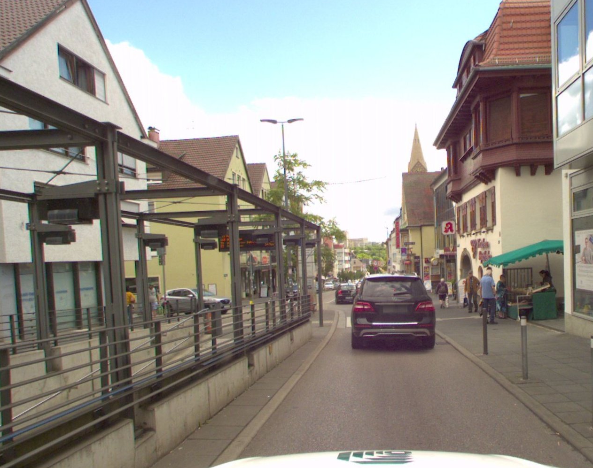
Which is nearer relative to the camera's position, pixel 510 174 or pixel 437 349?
pixel 437 349

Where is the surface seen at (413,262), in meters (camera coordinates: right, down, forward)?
(13.96, 3.25, 51.52)

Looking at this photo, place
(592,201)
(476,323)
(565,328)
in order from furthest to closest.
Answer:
1. (476,323)
2. (565,328)
3. (592,201)

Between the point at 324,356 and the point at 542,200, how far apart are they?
465 inches

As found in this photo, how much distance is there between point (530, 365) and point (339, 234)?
39.2 ft

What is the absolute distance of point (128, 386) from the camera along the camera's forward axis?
12.1 ft

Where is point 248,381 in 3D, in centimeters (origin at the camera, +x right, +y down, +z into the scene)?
(-62, 208, 648)

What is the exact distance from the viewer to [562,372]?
6.29m

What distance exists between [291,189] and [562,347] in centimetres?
1479

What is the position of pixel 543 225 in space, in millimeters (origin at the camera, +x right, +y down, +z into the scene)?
(9346, -356, 15934)

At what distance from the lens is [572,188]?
10.1m

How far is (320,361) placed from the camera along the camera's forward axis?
8.58 metres

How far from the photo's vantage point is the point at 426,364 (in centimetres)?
782

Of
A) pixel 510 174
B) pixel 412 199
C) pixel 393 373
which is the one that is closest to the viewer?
pixel 393 373

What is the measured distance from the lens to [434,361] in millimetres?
8114

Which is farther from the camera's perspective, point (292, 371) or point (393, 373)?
point (292, 371)

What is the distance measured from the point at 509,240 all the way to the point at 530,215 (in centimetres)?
118

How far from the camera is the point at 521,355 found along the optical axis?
26.2 feet

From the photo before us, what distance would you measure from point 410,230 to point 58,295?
41.7m

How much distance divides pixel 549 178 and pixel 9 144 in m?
16.9

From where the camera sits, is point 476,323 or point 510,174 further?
point 510,174

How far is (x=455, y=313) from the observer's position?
59.9ft

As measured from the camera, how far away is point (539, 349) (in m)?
8.38
